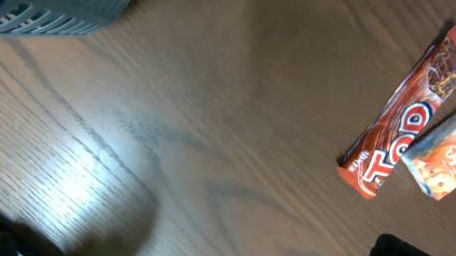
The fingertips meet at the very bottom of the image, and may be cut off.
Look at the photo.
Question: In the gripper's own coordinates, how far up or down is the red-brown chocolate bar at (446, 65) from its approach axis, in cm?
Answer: down: 2.4cm

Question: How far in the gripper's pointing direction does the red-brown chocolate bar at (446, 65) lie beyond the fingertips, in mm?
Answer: 257mm

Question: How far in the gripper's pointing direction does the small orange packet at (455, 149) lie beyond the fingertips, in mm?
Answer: 220mm

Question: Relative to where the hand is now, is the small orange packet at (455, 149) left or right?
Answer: right

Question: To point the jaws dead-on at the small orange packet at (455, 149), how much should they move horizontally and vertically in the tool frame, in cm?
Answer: right: 24.4cm / down: 9.4cm

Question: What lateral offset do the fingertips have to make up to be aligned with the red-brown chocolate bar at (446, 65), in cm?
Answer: right: 23.8cm

